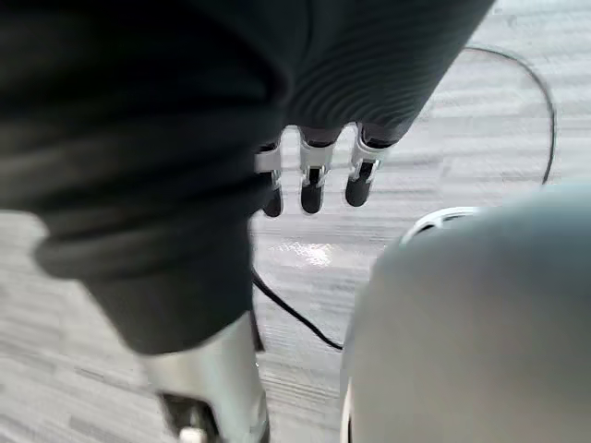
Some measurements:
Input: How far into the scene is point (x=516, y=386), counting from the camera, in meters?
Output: 0.107 m, roughly.
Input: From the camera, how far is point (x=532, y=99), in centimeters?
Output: Estimated at 52.4 cm.
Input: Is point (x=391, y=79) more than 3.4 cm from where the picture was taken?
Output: yep
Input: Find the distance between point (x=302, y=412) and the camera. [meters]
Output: Roughly 0.523 m.
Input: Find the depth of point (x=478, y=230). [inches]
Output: I'd estimate 5.5 in.
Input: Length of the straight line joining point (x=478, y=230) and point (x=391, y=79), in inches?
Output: Roughly 4.1 in.
